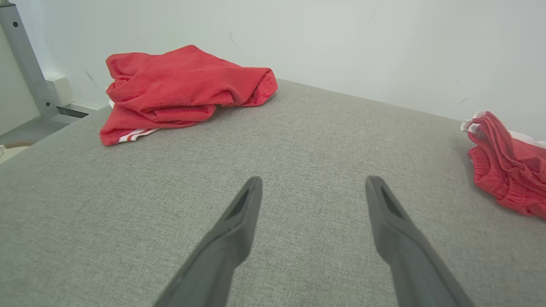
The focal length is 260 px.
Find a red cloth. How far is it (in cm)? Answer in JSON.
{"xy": [169, 88], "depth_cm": 27.9}
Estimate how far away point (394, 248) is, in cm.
7.8
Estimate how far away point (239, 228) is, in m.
0.08
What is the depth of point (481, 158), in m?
0.30
